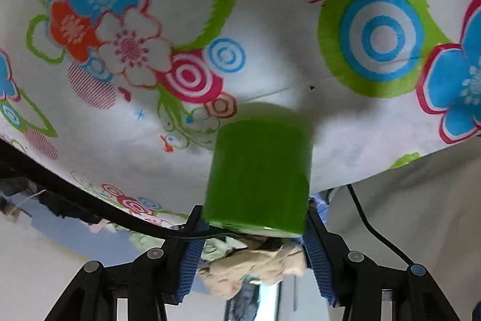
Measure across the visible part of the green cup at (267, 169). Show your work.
Real size ~ 4.3 cm
Edge pixels: (211, 161), (309, 176)
Apparent size = sqrt((309 - 211)**2 + (176 - 161)**2) = 99 px
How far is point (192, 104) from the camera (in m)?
0.107
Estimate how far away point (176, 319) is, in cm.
113.9
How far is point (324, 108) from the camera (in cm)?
10.0
